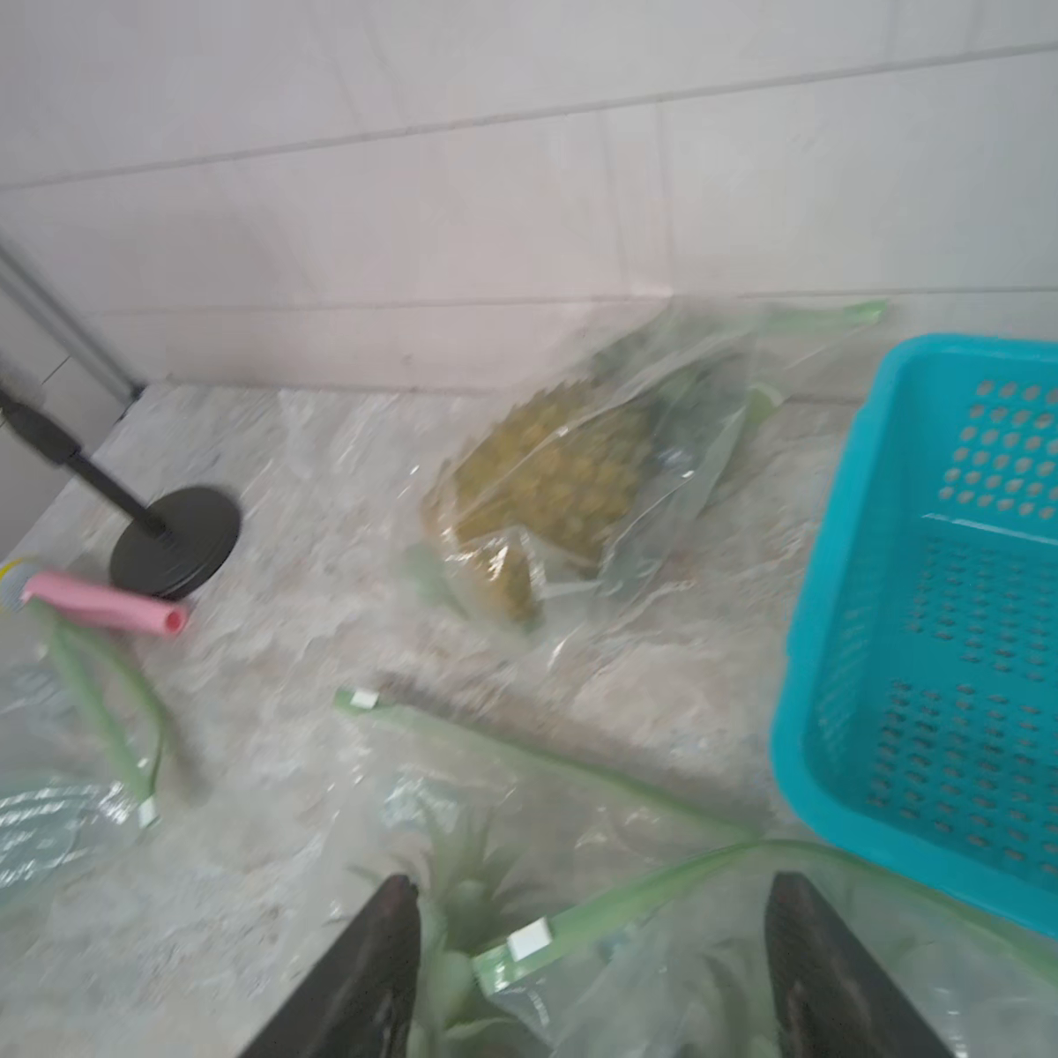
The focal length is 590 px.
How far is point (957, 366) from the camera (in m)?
0.320
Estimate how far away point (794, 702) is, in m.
0.245
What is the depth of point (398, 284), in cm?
47.9
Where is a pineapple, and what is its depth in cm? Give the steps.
Pixel: (543, 482)
Opposite edges: (456, 574), (648, 411)
Size in the image = sqrt((648 - 456)^2 + (574 - 411)^2) = 252 px
Actual size ≈ 14.8 cm
Distance from the camera = focal length * actual size / size in the image = 590 * 14.8 / 252 = 34.7 cm
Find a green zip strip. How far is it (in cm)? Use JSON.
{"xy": [1049, 967], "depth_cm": 26.3}
